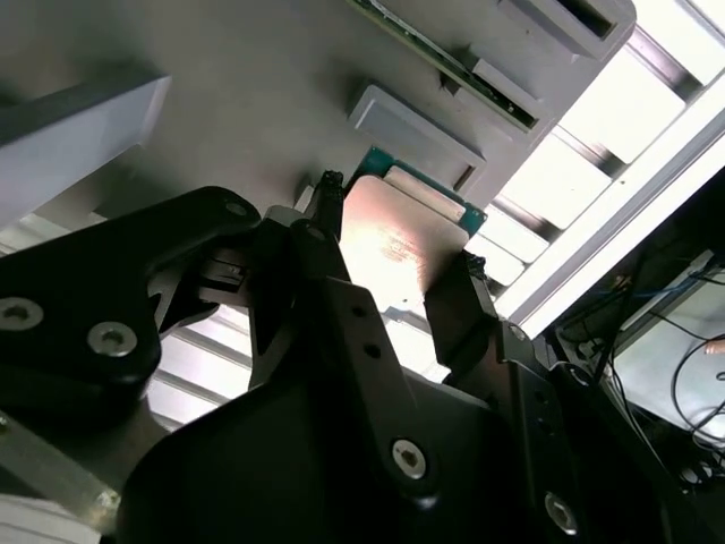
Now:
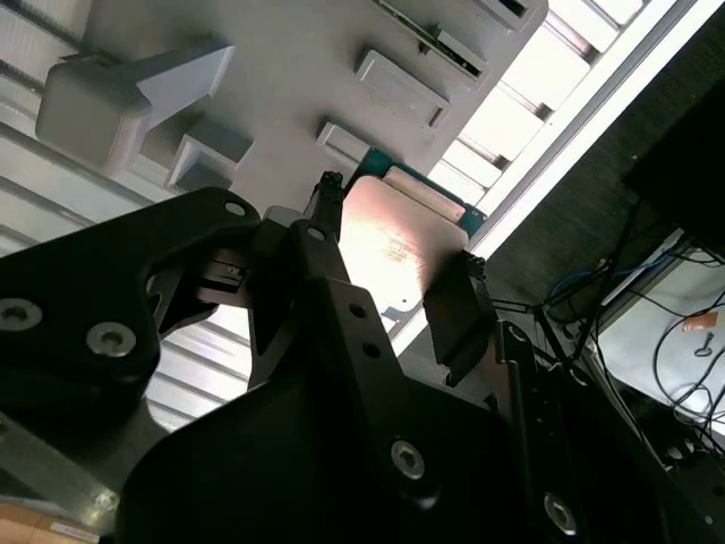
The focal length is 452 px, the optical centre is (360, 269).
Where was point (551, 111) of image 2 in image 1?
[623, 165]
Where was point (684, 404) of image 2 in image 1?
[704, 428]
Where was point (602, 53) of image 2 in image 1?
[704, 87]
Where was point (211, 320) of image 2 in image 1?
[167, 414]
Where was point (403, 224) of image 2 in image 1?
moved
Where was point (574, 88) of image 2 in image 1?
[659, 136]
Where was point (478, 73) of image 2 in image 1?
[532, 121]
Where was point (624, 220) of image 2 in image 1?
hidden
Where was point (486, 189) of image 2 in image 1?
[526, 265]
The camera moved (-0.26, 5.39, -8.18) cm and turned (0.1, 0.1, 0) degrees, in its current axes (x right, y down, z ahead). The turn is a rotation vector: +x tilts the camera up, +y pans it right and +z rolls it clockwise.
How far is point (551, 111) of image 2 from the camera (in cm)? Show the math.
In image 1: (623, 165)
Lens distortion: small
Corrected for the turn = (623, 165) rotated by (-0.1, -0.1, 0) degrees = (622, 166)
Disparity in x = 622 - 551 = 71 px
Pixels from centre = 622 - 360 = 262 px
Depth = (focal length * move right - pixels from centre * move ahead) / disparity = (452 * (-0.26) - 262 * (-8.18)) / 71 = (-117.52 - (-2143.16)) / 71 = 2025.64 / 71 = 28.5 cm
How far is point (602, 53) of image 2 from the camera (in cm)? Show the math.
In image 1: (704, 87)
Lens distortion: small
Corrected for the turn = (704, 87) rotated by (-0.1, -0.1, 0) degrees = (703, 88)
Disparity in x = 703 - 602 = 101 px
Pixels from centre = 703 - 360 = 343 px
Depth = (focal length * move right - pixels from centre * move ahead) / disparity = (452 * (-0.26) - 343 * (-8.18)) / 101 = (-117.52 - (-2805.74)) / 101 = 2688.22 / 101 = 26.6 cm
